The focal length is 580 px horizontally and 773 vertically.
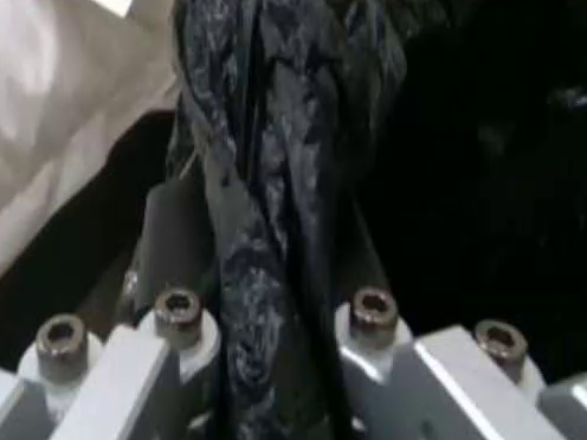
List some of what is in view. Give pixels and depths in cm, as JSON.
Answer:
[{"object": "crinkly black bag", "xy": [549, 136], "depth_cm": 20.0}]

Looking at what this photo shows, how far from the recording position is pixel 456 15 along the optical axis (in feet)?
0.517

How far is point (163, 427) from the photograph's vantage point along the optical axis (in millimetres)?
84

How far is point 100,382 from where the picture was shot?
0.256ft

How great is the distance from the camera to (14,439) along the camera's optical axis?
77 millimetres

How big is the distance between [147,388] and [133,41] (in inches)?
21.93

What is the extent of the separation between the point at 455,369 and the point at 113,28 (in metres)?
0.542

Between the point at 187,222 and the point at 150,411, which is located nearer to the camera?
the point at 150,411

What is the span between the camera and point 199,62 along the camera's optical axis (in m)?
0.117

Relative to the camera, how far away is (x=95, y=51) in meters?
0.535

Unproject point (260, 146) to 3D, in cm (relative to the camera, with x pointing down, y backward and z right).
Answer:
(-1.1, -11.0, -0.6)

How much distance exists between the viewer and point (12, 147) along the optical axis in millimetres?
434

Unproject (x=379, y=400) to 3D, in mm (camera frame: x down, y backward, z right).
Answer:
(21, -95, 13)

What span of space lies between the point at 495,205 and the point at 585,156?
0.032 meters

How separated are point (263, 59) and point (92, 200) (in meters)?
0.564

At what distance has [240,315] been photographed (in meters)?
0.100

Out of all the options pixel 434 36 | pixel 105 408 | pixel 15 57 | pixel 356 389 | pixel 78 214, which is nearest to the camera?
pixel 105 408
